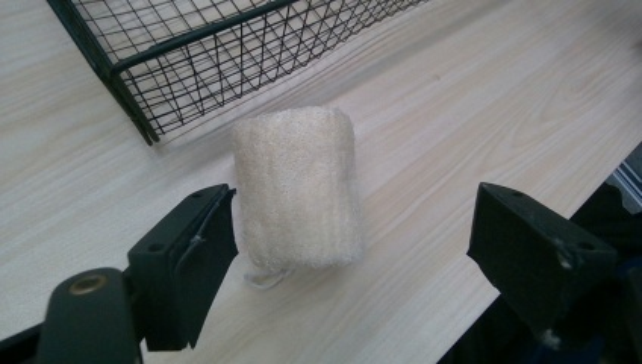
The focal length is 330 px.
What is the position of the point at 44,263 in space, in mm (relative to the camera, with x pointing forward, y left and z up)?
(172, 146, -43)

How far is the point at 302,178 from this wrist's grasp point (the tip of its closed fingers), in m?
0.043

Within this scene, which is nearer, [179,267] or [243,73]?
[179,267]

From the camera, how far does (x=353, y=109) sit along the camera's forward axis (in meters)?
0.238

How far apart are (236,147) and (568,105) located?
0.294 metres

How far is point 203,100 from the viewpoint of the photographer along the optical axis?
214mm

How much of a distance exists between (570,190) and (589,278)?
25.1cm

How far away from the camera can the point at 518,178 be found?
0.256 meters

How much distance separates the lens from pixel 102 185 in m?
0.188

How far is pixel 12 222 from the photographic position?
0.174 meters

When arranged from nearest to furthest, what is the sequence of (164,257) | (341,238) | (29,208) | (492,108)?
(164,257) → (341,238) → (29,208) → (492,108)

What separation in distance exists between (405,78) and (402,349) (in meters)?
0.193

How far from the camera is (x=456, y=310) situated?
0.218 meters

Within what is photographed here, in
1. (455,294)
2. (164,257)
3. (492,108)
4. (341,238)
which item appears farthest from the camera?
(492,108)

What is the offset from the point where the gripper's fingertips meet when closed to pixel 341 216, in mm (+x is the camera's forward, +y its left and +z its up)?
(41, 0, -8)

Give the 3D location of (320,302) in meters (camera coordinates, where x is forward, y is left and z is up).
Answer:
(0.199, 0.001, -0.073)

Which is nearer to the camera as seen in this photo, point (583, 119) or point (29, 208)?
point (29, 208)

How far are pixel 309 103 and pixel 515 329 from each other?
0.700 feet

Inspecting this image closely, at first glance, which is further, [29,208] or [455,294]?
[455,294]

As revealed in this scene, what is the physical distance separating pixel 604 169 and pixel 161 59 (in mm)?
361

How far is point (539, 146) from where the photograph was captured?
0.885 feet

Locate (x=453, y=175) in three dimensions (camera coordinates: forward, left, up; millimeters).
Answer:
(243, -98, 5)

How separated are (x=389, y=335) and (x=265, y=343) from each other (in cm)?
7.6

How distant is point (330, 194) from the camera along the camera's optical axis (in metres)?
0.153

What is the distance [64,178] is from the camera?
0.605 feet

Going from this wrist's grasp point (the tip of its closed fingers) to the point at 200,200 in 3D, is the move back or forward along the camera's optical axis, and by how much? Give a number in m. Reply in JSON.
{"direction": "back", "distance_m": 0.028}

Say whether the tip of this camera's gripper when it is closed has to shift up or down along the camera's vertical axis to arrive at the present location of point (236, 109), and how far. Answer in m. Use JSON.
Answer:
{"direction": "up", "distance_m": 0.055}
